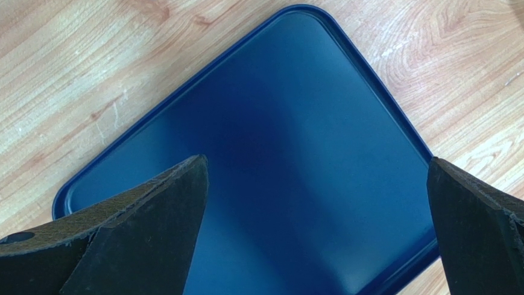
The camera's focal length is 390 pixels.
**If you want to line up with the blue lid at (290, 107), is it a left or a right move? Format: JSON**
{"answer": "left"}

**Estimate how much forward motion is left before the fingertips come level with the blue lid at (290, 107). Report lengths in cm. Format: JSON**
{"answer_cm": 7.0}

